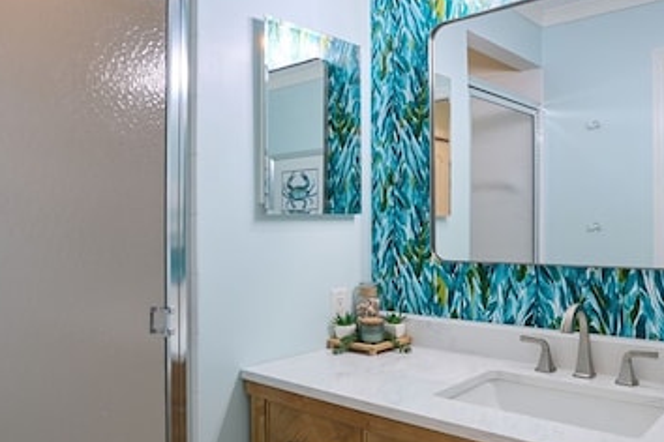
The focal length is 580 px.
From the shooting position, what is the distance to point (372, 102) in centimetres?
230

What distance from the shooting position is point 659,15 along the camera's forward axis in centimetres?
159

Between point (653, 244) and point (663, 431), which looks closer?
point (663, 431)

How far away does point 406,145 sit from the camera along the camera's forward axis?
2193 mm

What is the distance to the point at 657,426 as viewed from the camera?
4.07 feet

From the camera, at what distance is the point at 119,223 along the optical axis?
1.63 meters

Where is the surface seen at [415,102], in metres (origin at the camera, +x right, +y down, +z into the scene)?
(0.32, -0.45, 2.17)

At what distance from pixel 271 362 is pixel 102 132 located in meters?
0.87

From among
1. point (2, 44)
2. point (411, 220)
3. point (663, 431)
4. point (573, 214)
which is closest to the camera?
point (663, 431)

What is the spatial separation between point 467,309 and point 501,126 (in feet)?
2.12

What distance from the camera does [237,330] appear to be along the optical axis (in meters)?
1.83

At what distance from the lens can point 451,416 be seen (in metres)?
1.33

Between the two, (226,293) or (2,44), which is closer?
(2,44)

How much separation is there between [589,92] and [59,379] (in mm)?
1683

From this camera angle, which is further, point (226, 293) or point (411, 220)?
point (411, 220)

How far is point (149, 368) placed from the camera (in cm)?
167

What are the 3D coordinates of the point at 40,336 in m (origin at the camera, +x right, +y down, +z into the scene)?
(-0.72, 0.29, 1.49)

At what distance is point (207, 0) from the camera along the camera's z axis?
1.78m

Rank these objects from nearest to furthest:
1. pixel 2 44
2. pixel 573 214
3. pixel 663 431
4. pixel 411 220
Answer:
1. pixel 663 431
2. pixel 2 44
3. pixel 573 214
4. pixel 411 220

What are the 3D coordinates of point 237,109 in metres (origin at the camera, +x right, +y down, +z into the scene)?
(-0.29, -0.35, 1.86)

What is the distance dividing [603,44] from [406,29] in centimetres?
75

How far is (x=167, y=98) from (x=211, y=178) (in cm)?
26

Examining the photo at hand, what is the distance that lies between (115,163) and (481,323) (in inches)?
49.5
